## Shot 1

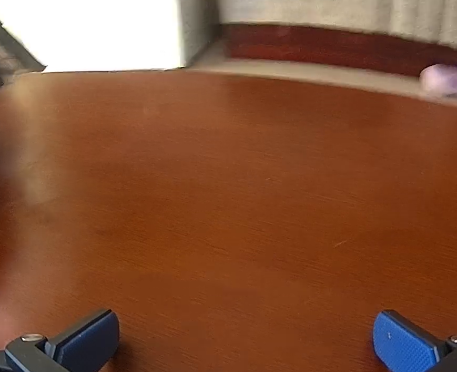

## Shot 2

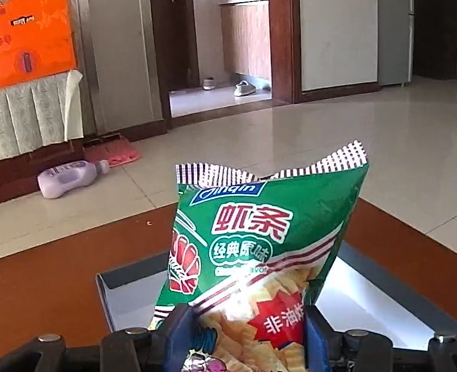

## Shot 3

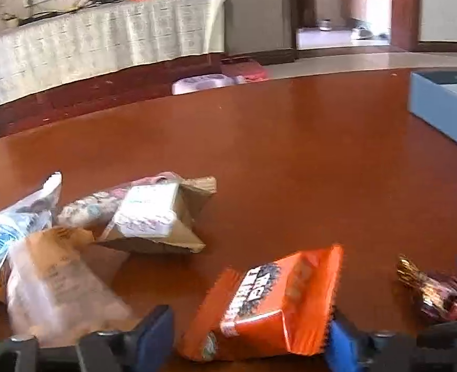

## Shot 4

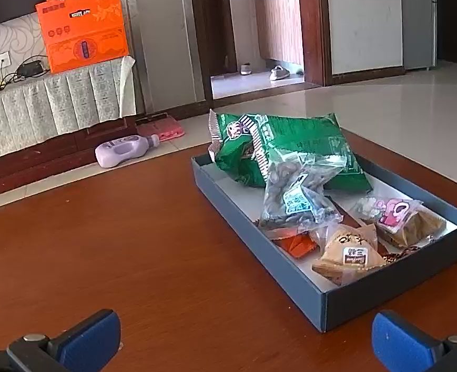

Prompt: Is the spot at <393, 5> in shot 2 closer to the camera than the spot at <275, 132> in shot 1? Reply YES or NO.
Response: NO.

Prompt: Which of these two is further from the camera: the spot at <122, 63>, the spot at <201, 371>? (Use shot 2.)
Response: spot at <122, 63>

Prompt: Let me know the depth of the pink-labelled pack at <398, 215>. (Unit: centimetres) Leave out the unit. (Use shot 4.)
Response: 33.8

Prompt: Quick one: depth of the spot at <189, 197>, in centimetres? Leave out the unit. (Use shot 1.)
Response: 23.9

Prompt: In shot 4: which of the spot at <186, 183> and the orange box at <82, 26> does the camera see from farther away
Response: orange box at <82, 26>

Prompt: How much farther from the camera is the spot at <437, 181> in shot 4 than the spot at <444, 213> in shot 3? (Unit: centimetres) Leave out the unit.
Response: 24.3

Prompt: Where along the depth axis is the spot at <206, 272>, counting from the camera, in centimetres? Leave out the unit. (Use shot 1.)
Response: 19.1

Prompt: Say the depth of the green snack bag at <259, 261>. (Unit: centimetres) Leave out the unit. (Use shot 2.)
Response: 13.5

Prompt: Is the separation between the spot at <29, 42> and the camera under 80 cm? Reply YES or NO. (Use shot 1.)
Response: NO.

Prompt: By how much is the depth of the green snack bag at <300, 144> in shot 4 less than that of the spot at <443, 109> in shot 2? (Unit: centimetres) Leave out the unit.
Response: 209.2

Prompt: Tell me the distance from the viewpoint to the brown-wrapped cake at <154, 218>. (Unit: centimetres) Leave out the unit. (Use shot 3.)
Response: 18.9

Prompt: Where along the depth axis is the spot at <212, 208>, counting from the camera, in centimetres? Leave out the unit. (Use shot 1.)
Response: 22.9

